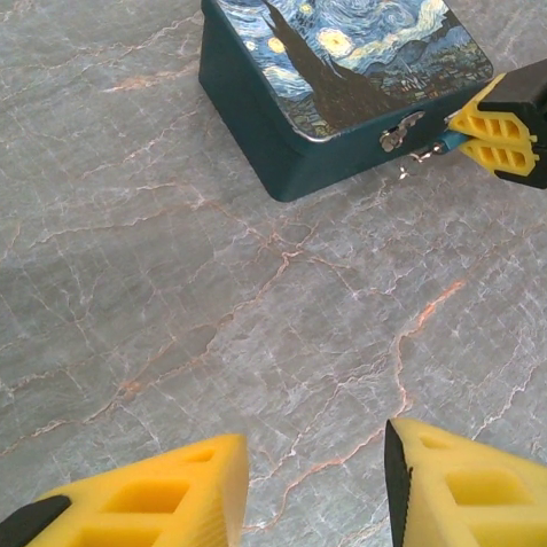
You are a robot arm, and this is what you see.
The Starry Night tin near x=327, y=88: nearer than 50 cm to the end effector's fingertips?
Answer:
yes
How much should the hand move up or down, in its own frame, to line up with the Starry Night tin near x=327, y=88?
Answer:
up 5.6 cm
